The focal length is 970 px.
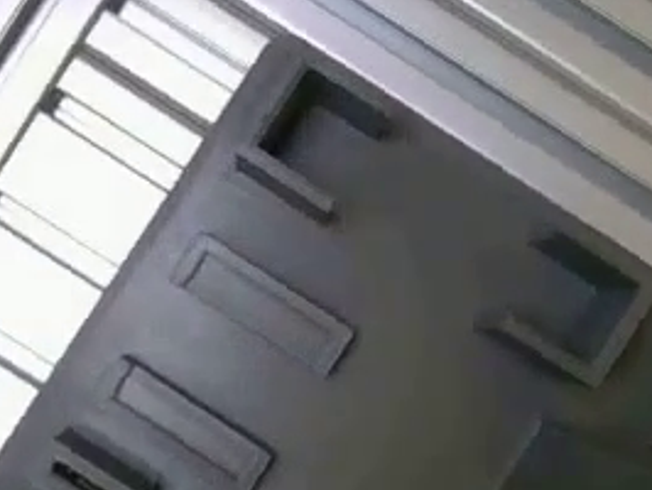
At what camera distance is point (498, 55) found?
1.098ft

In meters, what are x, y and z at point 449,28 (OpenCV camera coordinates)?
(0.041, -0.072, 0.334)

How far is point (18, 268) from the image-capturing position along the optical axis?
0.319 metres

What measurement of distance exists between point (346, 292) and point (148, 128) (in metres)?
0.087

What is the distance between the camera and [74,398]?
309mm

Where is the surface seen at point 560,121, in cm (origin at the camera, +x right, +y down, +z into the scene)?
(7.8, -4.1, 33.4)

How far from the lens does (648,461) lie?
1.042ft

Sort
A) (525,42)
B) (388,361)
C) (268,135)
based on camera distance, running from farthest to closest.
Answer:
(525,42)
(388,361)
(268,135)

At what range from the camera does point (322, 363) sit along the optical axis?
12.07 inches

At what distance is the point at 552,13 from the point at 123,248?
16.4 centimetres

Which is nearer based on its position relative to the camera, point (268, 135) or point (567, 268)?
point (268, 135)

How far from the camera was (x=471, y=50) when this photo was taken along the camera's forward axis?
33.4 cm

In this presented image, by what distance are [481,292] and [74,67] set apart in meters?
0.155

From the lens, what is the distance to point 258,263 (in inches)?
12.38

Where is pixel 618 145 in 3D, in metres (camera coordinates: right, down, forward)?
(0.098, -0.033, 0.334)

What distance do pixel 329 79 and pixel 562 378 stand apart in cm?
12.4

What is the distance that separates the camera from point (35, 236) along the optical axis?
324 mm

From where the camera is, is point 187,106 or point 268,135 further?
point 187,106

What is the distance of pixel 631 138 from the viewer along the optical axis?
335 mm

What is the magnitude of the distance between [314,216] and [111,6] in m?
0.100

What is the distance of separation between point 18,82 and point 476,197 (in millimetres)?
158

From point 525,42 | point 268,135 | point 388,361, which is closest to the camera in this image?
point 268,135
